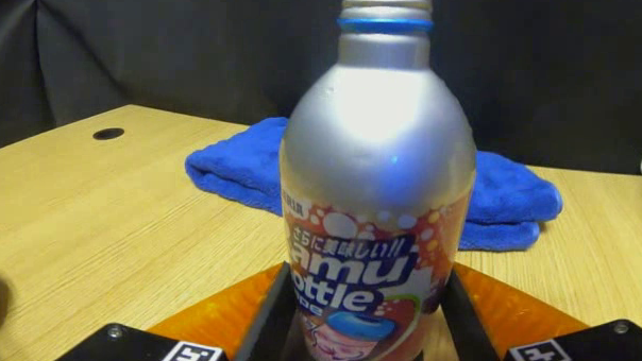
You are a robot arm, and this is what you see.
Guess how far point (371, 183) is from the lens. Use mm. About 82 mm.
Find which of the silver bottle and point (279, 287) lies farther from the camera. Point (279, 287).
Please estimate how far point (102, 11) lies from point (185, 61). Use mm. About 266 mm.
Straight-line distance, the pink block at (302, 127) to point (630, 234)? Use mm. Not in this picture.
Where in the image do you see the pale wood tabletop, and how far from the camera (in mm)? (107, 228), 273 mm
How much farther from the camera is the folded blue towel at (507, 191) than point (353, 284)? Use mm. About 166 mm.
